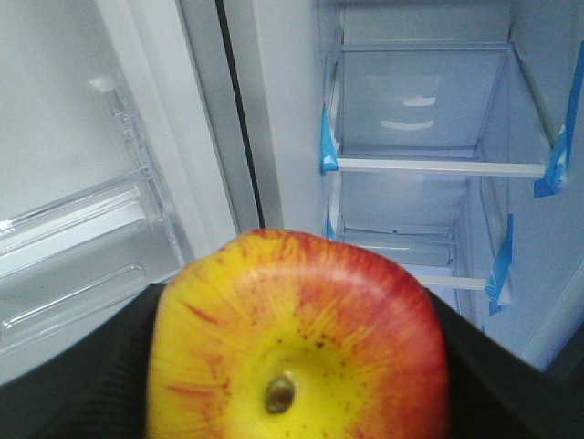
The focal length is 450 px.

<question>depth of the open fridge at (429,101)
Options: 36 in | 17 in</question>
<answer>36 in</answer>
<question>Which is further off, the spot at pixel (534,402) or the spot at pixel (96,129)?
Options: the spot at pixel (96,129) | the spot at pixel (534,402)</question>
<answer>the spot at pixel (96,129)</answer>
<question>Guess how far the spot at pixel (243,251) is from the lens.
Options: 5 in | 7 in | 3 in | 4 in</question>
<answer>4 in</answer>
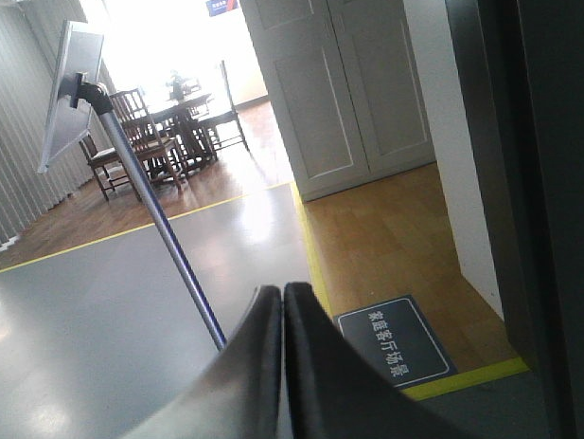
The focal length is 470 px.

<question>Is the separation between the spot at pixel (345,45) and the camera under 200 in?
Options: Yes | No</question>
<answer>Yes</answer>
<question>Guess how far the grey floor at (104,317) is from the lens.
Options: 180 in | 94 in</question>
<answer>94 in</answer>
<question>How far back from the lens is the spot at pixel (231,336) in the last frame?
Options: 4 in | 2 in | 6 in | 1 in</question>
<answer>4 in</answer>
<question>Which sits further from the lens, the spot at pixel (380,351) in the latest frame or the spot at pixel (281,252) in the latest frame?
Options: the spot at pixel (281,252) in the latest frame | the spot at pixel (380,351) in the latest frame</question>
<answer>the spot at pixel (281,252) in the latest frame</answer>
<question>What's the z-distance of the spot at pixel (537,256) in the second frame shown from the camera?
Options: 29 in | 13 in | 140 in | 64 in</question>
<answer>13 in</answer>
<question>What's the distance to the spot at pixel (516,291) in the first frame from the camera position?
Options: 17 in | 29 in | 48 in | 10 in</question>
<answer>29 in</answer>
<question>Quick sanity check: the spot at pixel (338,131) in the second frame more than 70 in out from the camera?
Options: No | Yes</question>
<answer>Yes</answer>
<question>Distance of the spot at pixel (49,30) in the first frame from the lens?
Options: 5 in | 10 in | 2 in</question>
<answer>10 in</answer>
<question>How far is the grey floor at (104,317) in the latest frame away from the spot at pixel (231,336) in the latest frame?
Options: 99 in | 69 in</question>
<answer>99 in</answer>
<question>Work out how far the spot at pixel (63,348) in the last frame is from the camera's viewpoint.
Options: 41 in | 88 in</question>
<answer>88 in</answer>
